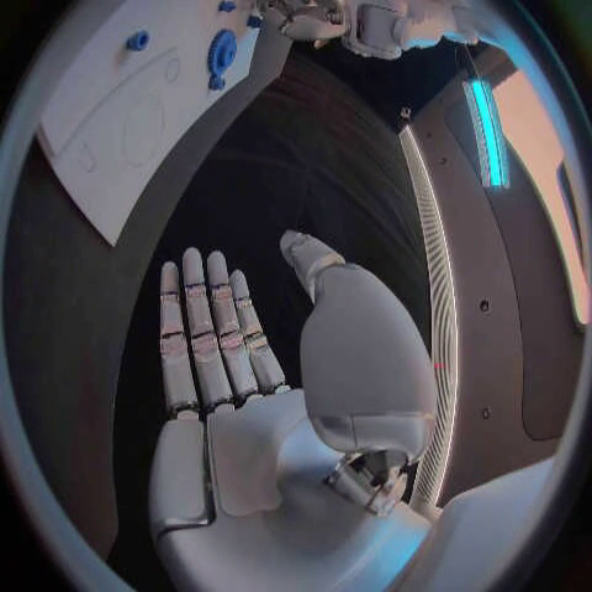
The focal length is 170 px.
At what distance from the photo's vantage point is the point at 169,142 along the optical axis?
0.492 ft

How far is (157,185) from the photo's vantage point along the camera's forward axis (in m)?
0.17

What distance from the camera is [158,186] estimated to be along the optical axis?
17.2 cm

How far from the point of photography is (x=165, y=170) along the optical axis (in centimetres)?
17.3
